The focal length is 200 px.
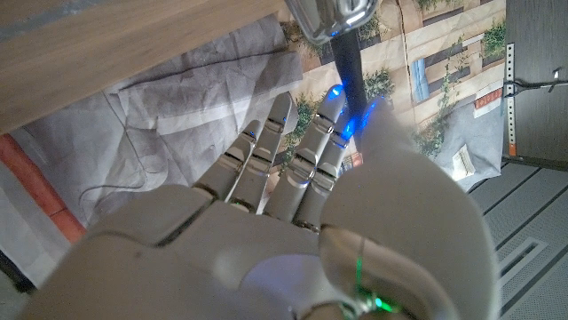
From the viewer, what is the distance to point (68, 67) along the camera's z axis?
0.29 metres

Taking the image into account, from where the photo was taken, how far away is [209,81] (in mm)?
481

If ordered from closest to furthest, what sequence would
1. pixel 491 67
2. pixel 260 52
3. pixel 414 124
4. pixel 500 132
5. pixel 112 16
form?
1. pixel 112 16
2. pixel 260 52
3. pixel 414 124
4. pixel 491 67
5. pixel 500 132

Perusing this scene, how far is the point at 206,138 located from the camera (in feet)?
1.63

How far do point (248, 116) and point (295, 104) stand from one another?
131 mm

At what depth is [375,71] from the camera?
1.919ft

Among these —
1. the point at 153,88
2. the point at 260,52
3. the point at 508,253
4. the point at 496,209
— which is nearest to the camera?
the point at 153,88

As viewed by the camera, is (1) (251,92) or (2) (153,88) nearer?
(2) (153,88)

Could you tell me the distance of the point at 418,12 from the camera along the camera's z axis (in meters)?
0.58

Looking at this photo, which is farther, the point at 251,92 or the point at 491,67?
the point at 491,67

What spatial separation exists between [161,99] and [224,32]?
0.20 metres

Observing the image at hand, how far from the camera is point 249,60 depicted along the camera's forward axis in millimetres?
502

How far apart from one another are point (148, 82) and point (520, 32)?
2235 mm

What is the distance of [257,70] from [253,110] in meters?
0.09

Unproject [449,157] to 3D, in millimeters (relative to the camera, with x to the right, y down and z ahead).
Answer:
(599, -31, 734)

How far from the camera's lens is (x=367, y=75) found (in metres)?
0.58

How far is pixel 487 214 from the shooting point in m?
1.46

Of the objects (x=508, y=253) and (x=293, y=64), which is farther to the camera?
(x=508, y=253)

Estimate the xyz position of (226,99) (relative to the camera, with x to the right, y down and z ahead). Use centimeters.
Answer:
(-15.5, -15.9, 50.5)

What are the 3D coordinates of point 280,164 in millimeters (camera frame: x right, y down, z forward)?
(-19, -8, 559)

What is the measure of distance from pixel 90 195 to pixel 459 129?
44.91 inches

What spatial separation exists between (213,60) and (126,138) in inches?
10.15

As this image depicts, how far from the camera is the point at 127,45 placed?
31.1 centimetres
